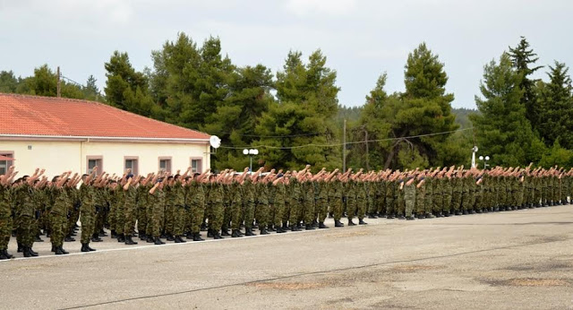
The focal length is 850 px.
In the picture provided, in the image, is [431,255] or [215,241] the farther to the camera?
[215,241]

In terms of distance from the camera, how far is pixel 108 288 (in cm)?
1176

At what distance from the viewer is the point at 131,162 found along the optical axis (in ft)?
129

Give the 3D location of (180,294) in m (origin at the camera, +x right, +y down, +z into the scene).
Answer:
(-1.41, 1.85, 11.25)

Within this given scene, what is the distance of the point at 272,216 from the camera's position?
22.6 meters

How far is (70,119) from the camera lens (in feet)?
128

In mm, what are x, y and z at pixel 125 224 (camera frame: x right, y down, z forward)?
(-3648, 1575, 19234)

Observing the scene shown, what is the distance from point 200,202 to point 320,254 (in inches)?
187

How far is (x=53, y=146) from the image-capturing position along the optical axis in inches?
1420

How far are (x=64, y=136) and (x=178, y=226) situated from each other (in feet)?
59.0

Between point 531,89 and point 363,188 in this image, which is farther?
point 531,89

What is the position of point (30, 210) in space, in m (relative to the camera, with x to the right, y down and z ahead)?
(-4.96, 1.09, 16.45)

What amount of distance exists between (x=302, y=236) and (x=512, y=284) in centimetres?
925

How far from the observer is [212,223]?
67.5 feet

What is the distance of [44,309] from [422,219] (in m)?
19.3

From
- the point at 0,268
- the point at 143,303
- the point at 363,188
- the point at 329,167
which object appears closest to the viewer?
the point at 143,303

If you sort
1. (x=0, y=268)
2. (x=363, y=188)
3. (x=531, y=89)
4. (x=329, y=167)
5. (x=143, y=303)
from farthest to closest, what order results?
(x=531, y=89), (x=329, y=167), (x=363, y=188), (x=0, y=268), (x=143, y=303)

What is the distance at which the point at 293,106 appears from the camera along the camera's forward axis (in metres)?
61.2

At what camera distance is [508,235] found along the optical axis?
19.9 metres

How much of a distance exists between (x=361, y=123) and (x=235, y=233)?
5331 cm

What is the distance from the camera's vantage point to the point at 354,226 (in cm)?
2436

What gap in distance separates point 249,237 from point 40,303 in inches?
404

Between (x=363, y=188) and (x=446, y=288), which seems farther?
(x=363, y=188)
